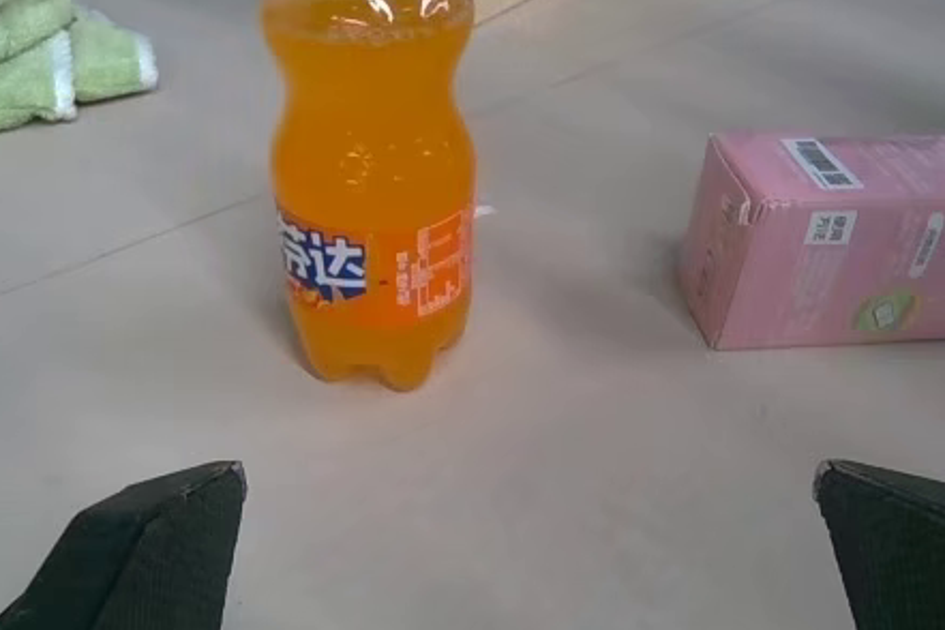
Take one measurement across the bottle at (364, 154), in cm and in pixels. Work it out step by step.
Real span ~ 5.4 cm
Opposite edges: (270, 156), (474, 153)
Span in pixels = sqrt((474 - 270)**2 + (156 - 153)**2) = 204 px
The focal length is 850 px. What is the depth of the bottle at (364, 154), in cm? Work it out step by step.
Distance = focal length * real span / span in pixels = 850 * 5.4 / 204 = 22.5 cm
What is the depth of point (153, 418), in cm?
25.8
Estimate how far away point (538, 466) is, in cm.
24.4
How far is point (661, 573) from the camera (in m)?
0.216
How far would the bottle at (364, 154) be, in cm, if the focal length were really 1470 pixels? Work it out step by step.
Distance = focal length * real span / span in pixels = 1470 * 5.4 / 204 = 38.9 cm
